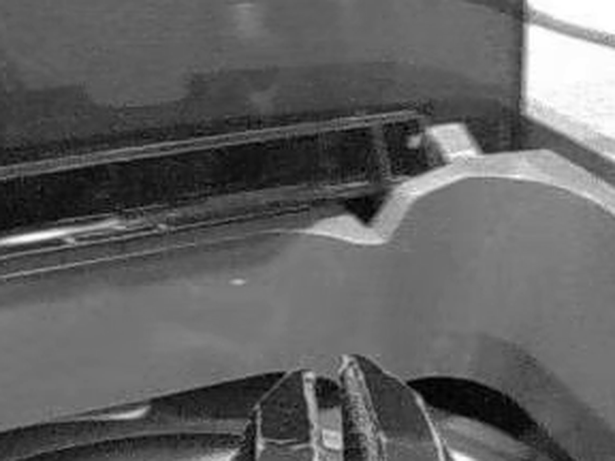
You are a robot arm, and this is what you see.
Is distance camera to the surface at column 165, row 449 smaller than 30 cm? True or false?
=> False.
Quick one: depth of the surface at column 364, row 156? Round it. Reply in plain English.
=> Around 34 cm.
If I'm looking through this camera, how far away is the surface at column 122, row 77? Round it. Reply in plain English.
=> Its depth is about 32 cm.
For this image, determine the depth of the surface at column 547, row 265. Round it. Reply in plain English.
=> Roughly 32 cm from the viewpoint.
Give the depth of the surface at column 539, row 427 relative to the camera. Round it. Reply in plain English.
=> It's about 34 cm away.
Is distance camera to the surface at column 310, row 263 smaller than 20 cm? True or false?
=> False.
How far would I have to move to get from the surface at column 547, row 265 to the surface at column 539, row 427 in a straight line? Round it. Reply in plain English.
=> Close to 7 cm.
